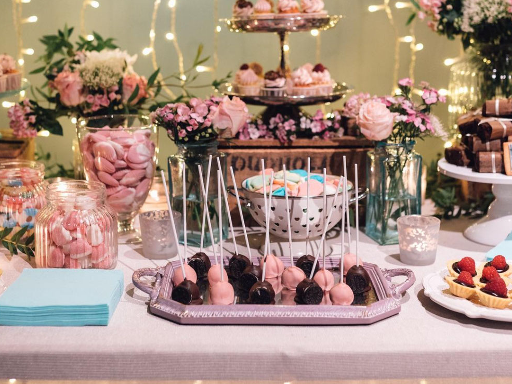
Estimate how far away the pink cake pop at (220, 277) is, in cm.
171.4
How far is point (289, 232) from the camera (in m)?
1.764
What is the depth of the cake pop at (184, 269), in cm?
172.0
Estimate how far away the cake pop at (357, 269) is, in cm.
175.3
